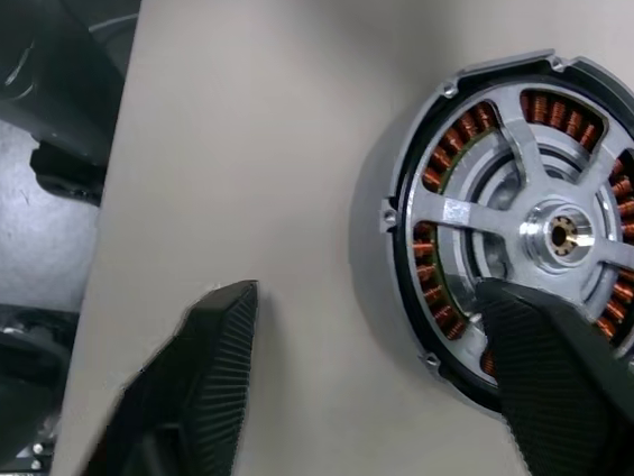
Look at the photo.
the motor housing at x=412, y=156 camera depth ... 0.112 m
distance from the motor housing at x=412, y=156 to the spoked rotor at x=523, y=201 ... 0.029 m
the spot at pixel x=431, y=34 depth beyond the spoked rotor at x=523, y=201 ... 0.024 m
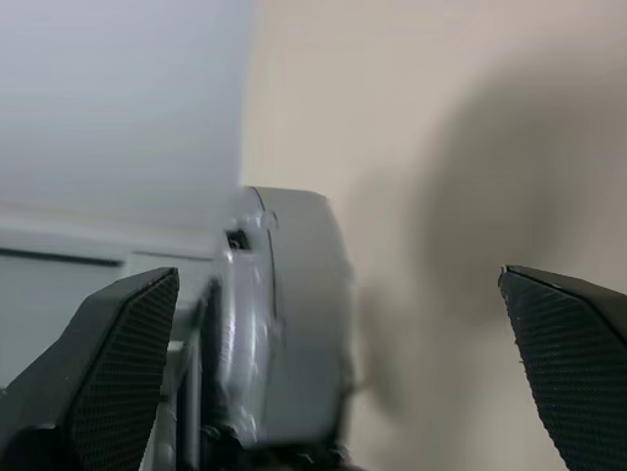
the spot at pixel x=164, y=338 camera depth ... 0.091 m
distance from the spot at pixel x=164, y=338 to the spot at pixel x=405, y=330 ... 0.174 m
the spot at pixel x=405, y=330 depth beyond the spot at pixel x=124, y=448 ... 0.177 m
